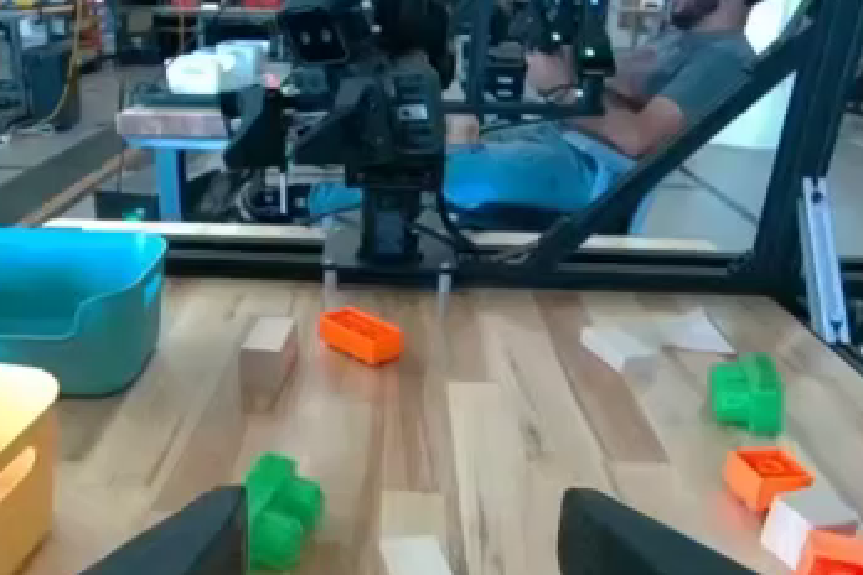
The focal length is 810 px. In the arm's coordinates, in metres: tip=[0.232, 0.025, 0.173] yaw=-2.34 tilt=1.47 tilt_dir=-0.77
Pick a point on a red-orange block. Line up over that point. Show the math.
Red-orange block: at (767, 472)
Spot straight below the gripper: below the image
Offset right in the image ≈ 0.224 m
Offset up in the image ≈ 0.289 m
Image right, in the arm's axes = (cos(yaw), sin(yaw)) = (cos(-2.34), sin(-2.34)) = (-0.696, -0.718)
Image up, in the arm's axes = (-sin(yaw), cos(yaw)) = (0.718, -0.696)
Move = offset right × image right + offset up × image up = 0.224 × (-0.696, -0.718) + 0.289 × (0.718, -0.696) = (0.052, -0.362) m
Target = tip + move = (0.232, 0.025) + (0.052, -0.362) = (0.284, -0.337) m
Length of the move = √(0.052² + (-0.362)²) = 0.366 m
Lined up already (within 0.02 m)? 0.366 ≥ 0.02, so no
